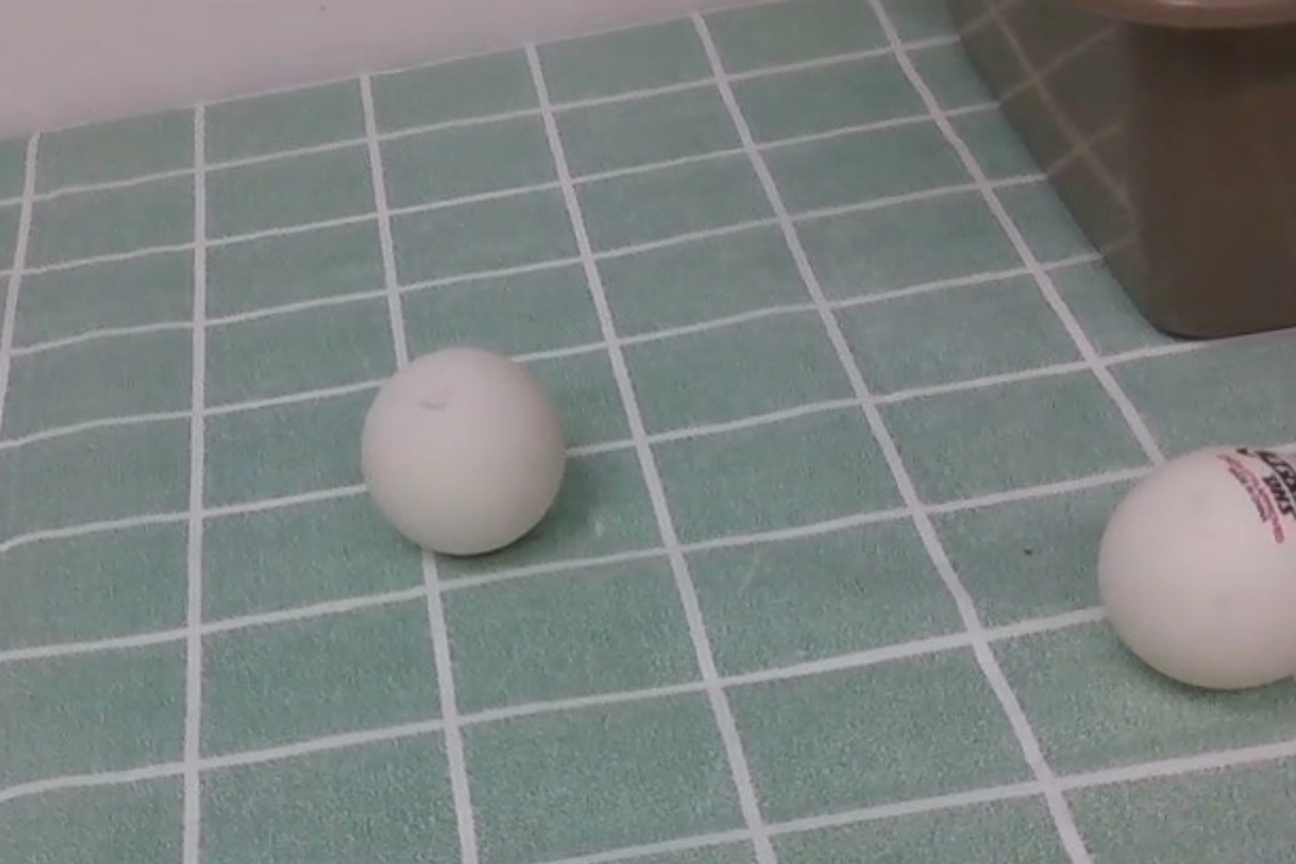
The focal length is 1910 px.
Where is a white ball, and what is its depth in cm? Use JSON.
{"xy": [1231, 570], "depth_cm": 30.7}
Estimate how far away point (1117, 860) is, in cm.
30.2
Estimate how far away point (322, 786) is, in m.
0.339
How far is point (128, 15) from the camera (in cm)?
54.9
